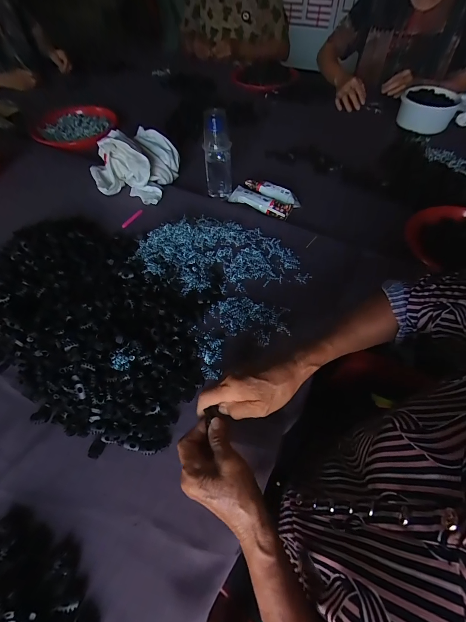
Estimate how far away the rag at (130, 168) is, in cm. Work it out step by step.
Edge pixels: (89, 167), (179, 167)
Physical size ≈ 21.6 cm
Size in the image = 179 - 89 = 90 px
Focal length ≈ 300 px
Depth = focal length * physical size / size in the image = 300 * 21.6 / 90 = 72.0 cm
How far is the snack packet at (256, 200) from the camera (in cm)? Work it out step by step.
Edge pixels: (231, 193), (290, 212)
Physical size ≈ 14.3 cm
Size in the image = sqrt((290 - 231)^2 + (212 - 193)^2) = 62 px
Depth = focal length * physical size / size in the image = 300 * 14.3 / 62 = 69.2 cm
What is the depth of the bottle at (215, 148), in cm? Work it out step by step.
Edge pixels: (216, 108), (218, 198)
Physical size ≈ 20.3 cm
Size in the image = sqrt((218 - 216)^2 + (198 - 108)^2) = 90 px
Depth = focal length * physical size / size in the image = 300 * 20.3 / 90 = 67.7 cm
